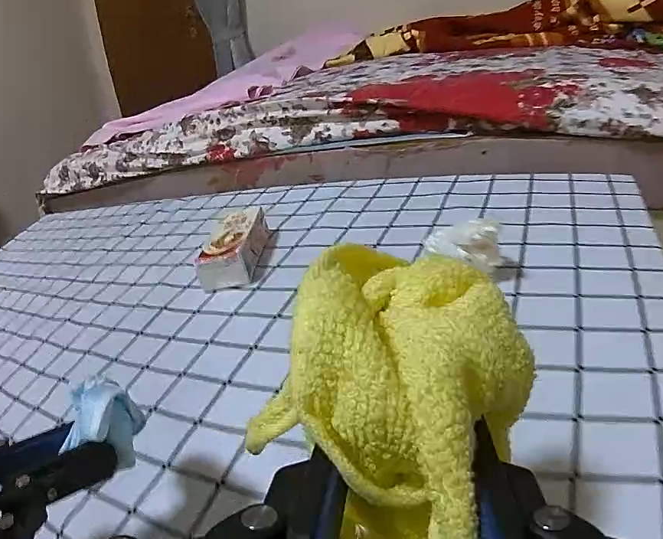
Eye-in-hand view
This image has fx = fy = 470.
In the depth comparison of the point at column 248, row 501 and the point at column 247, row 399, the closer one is the point at column 248, row 501.
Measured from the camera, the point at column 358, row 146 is 64.7 centimetres away.
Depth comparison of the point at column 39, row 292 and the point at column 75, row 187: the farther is the point at column 75, row 187.
